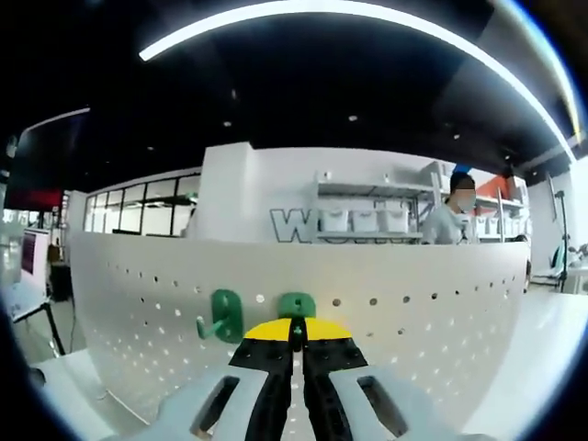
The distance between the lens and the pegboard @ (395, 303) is 11.6 cm.
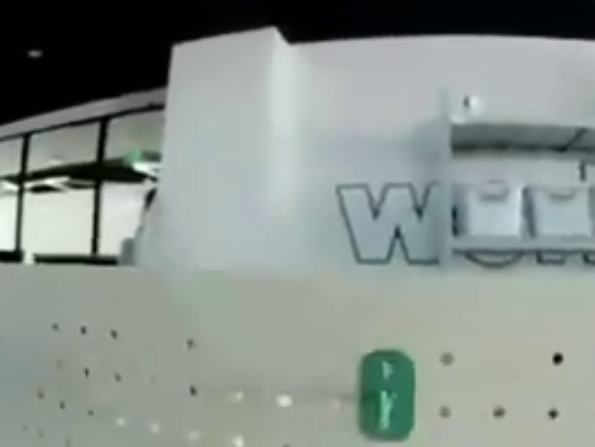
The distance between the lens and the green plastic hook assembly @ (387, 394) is 21.4 cm.
